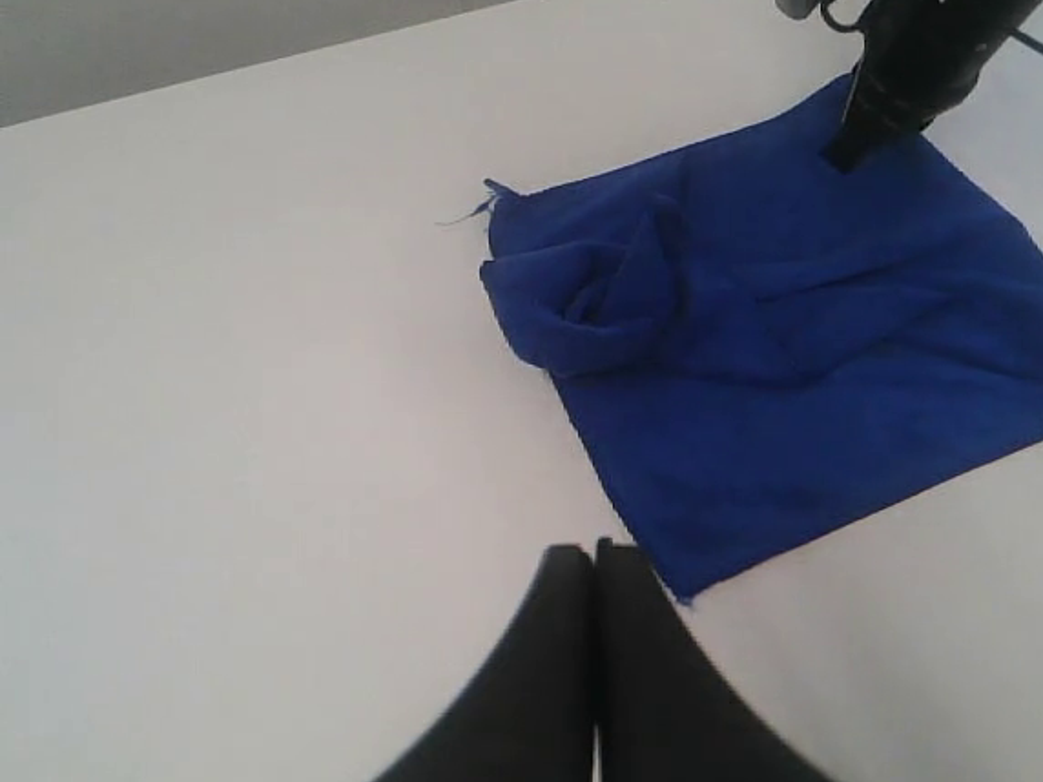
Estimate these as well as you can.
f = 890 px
width of the towel in scene (centimeters): 29
the towel distance from viewpoint (centimeters): 49
